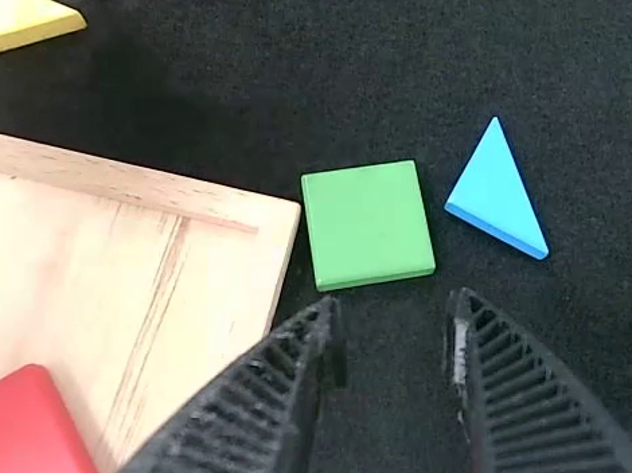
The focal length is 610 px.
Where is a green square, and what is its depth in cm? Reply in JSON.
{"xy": [369, 235], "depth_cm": 18.0}
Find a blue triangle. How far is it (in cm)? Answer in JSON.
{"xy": [488, 198], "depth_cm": 18.7}
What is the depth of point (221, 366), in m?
0.173
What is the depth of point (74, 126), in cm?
19.6
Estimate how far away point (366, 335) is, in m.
0.180
